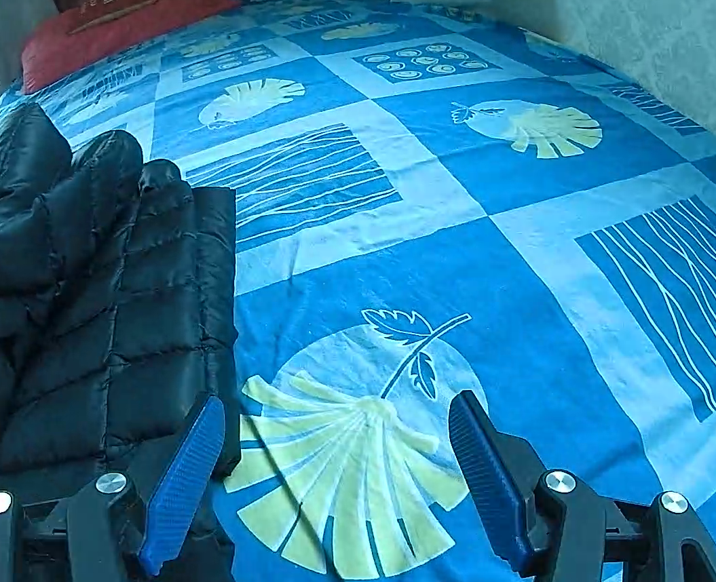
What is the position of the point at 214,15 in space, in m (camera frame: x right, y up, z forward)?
(-0.461, 0.915, 1.106)

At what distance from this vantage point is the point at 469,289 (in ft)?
0.779

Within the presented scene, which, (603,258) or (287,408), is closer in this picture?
(287,408)

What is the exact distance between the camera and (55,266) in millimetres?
167

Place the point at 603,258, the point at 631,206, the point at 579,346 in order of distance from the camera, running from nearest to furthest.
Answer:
1. the point at 579,346
2. the point at 603,258
3. the point at 631,206

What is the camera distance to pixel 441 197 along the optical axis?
29.5 cm

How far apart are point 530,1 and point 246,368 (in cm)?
72.2

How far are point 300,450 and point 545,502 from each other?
139mm

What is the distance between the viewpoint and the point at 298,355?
221 mm

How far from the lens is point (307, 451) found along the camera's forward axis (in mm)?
186

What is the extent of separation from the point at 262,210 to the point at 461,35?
0.519 m

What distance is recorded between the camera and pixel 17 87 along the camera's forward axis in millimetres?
1082

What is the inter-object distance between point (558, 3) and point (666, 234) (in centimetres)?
49.2

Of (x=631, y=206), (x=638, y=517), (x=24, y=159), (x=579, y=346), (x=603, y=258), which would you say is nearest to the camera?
(x=638, y=517)

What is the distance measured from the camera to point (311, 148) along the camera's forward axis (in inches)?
14.39

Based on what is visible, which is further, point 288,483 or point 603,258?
point 603,258

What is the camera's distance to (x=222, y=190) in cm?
29.1

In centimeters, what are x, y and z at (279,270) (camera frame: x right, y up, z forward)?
(-5.0, 1.3, 26.5)

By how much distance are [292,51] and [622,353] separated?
0.649 m

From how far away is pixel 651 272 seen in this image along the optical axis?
22.8cm

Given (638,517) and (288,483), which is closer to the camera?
(638,517)

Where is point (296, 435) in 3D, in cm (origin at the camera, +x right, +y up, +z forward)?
(-2.9, -6.9, 19.1)

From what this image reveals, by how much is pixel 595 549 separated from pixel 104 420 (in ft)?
0.569
